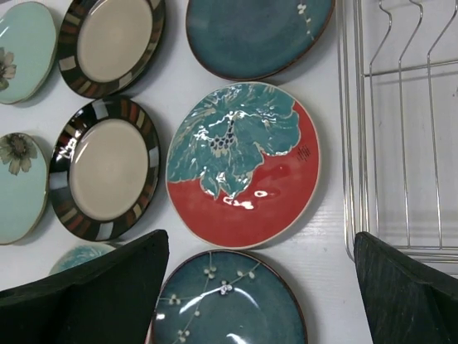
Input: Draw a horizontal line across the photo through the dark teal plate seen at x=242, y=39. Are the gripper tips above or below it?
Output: below
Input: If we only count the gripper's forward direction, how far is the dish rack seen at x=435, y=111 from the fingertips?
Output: 22.4 centimeters
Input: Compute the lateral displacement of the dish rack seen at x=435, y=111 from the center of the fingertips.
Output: right by 18.5 centimeters
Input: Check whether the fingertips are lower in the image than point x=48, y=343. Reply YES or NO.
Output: NO
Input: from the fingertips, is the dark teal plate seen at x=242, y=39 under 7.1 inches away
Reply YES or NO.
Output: NO
